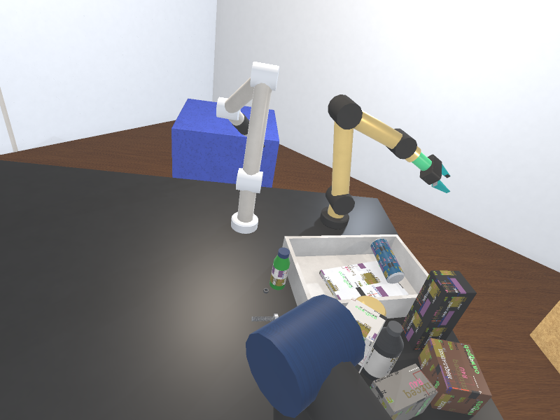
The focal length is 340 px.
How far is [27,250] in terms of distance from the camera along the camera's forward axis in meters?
0.91

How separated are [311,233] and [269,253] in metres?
0.19

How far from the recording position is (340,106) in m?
0.98

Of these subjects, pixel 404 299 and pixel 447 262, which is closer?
pixel 404 299

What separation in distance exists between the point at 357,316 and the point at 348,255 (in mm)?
481

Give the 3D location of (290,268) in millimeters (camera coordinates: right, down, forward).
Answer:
(28, 163, 958)

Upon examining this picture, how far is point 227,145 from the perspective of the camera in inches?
77.49

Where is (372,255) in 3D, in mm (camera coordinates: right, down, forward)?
(302, 147, 1121)

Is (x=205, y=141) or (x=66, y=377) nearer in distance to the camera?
(x=66, y=377)

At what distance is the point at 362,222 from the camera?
1.28 m

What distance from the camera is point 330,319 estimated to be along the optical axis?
14.96 inches

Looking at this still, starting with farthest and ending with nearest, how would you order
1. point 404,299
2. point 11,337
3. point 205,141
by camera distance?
1. point 205,141
2. point 404,299
3. point 11,337

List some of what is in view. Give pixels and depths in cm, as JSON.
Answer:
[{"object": "can", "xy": [387, 261], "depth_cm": 99.3}, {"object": "bolt", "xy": [264, 318], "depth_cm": 82.9}, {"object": "book", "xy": [360, 281], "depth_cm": 98.5}, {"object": "bottle", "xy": [384, 351], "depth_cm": 70.0}]

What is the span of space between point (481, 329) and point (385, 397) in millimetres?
1863

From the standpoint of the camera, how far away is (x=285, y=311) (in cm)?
87.7

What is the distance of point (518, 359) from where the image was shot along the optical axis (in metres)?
1.98

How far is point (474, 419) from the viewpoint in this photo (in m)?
0.71

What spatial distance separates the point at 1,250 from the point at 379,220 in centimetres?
118.5
